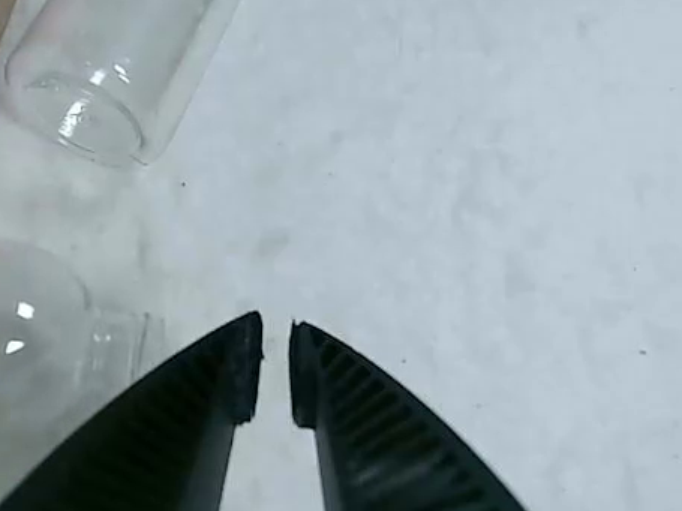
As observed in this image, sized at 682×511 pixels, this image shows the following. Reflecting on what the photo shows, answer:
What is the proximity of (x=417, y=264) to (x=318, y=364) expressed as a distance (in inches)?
3.61

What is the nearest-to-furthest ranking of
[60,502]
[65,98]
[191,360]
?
[60,502]
[191,360]
[65,98]

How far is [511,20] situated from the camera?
27.6 cm

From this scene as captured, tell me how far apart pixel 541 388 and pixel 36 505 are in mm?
160

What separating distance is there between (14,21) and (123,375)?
0.376ft

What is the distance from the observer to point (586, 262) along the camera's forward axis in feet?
0.769

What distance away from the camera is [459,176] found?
0.760 feet

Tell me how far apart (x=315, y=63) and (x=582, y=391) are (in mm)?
138

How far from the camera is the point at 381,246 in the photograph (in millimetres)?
210

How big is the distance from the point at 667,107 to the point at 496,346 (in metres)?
0.145

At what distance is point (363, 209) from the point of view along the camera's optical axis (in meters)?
0.214

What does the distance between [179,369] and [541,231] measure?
152 millimetres

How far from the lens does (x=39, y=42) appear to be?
19.6 centimetres

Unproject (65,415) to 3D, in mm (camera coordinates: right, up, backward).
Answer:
(-67, -39, -162)

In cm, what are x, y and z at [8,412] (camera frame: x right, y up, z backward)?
(-7.9, -3.8, -15.9)

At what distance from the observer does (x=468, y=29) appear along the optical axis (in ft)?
0.869

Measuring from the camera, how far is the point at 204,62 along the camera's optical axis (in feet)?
0.713

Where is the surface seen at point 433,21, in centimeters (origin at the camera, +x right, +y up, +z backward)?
(3.5, 8.9, -26.0)

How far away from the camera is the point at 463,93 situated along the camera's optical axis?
0.249 meters

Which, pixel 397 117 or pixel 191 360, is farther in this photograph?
pixel 397 117

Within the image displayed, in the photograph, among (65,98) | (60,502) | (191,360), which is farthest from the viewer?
(65,98)

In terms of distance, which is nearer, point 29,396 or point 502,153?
point 29,396

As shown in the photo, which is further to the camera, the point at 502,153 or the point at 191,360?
the point at 502,153
